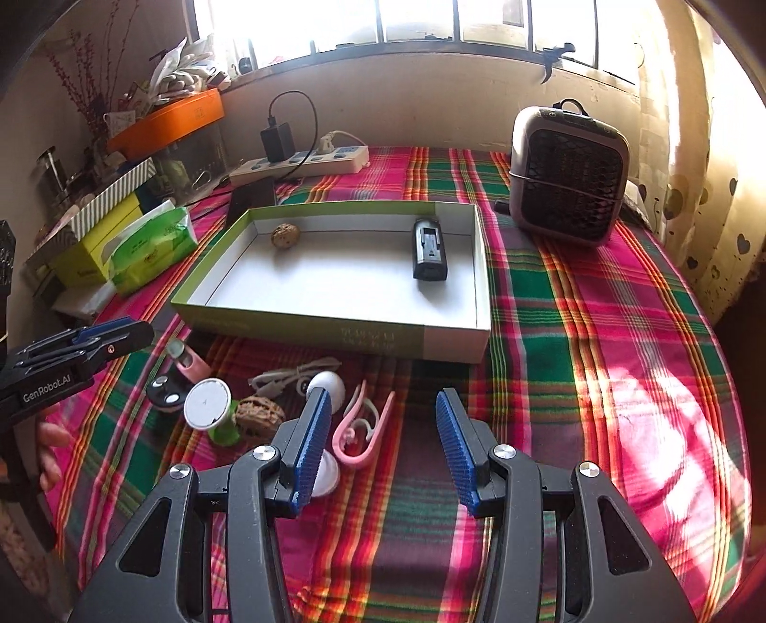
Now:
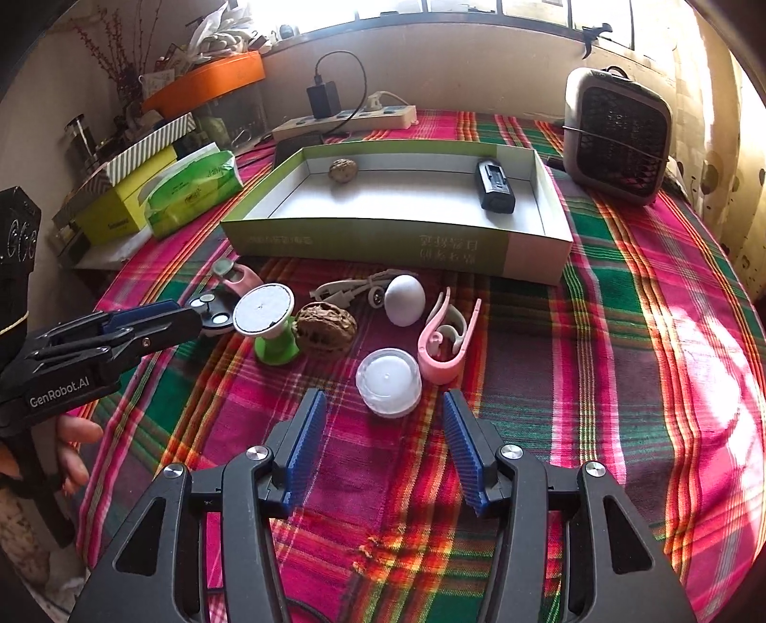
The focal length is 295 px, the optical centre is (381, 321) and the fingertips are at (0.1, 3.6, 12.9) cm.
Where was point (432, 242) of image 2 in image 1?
[352, 334]
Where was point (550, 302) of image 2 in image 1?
[470, 383]
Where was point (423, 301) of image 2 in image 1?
[343, 393]
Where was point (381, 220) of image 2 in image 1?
[306, 316]
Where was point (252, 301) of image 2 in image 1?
[198, 396]
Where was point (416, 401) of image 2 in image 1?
[335, 484]
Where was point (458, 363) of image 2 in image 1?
[368, 456]
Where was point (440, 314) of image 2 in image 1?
[353, 410]
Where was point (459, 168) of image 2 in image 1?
[399, 227]
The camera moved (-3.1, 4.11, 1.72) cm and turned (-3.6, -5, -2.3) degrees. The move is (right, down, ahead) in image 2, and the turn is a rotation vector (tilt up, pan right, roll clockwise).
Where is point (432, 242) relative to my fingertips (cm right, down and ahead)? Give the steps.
In image 1: (352, 334)
Lens distortion: small
With the camera's turn undone = (352, 334) rotated by (3.6, 5, 2.3) degrees = (378, 315)
Disparity in y = 315 - 242 = 73 px
Pixels from centre = 315 - 321 = -6 px
Depth = (focal length * move down - pixels from centre * move ahead) / disparity = (295 * 4.11 - (-6) * 1.72) / 73 = (1212.45 - (-10.32)) / 73 = 1222.77 / 73 = 16.8 cm
Right of the camera ~ 3.0 cm
Down from the camera ~ -4.6 cm
Offset = (right, down, depth) - fingertips = (3.0, -4.6, 16.8) - (0.1, 3.6, 12.9) = (2.9, -8.2, 3.9) cm
Is that point where the fingertips would close? no
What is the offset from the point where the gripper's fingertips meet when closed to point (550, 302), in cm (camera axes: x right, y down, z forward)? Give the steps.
In image 1: (470, 383)
Lens distortion: too large to triangulate
Depth ~ 15.2 cm
Right of the camera ~ 9.9 cm
Down from the camera ~ -1.1 cm
Offset = (right, down, depth) - fingertips = (9.9, -1.1, 15.2) - (0.1, 3.6, 12.9) = (9.8, -4.7, 2.3) cm
Is that point where the fingertips would close? no
